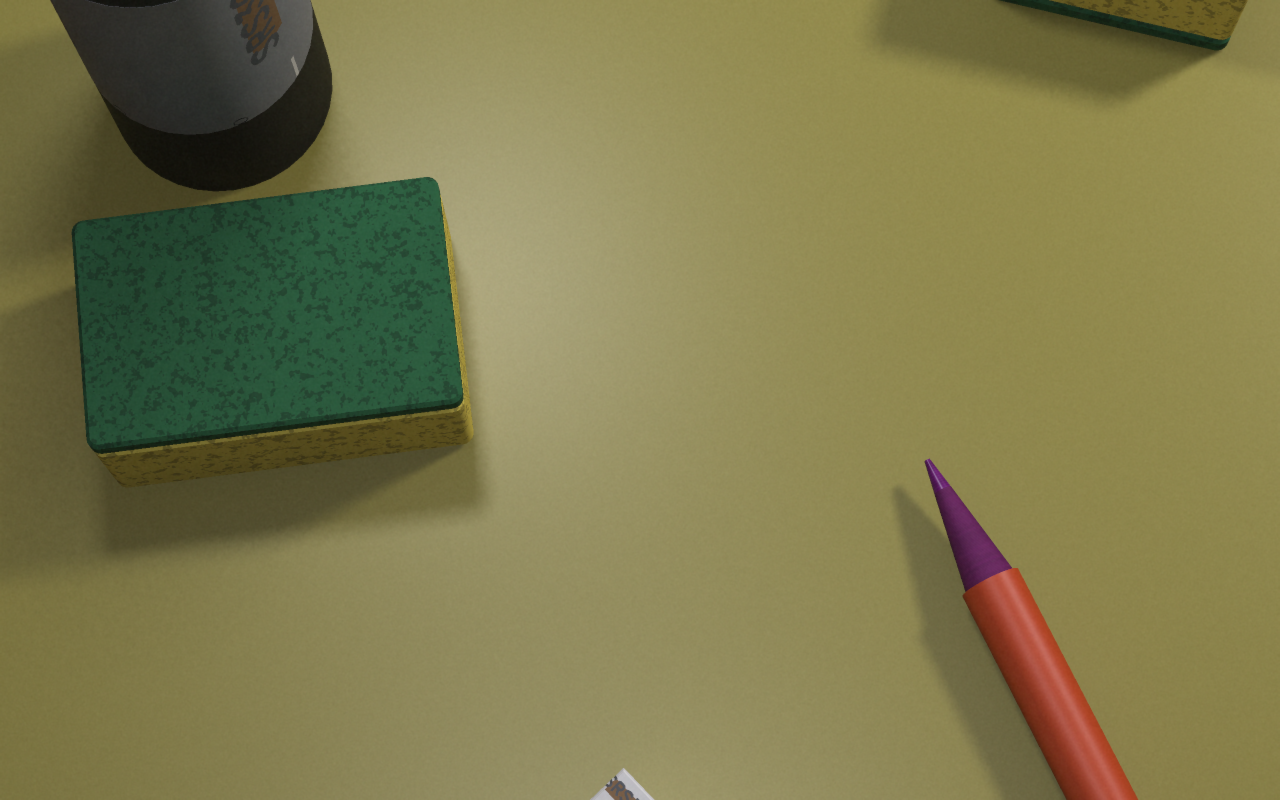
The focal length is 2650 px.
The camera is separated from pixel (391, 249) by 66.7 centimeters.
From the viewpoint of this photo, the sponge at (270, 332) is 66.2 centimeters away.
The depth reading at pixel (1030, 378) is 69.6 centimeters.
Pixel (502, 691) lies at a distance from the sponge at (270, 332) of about 10.8 centimeters.
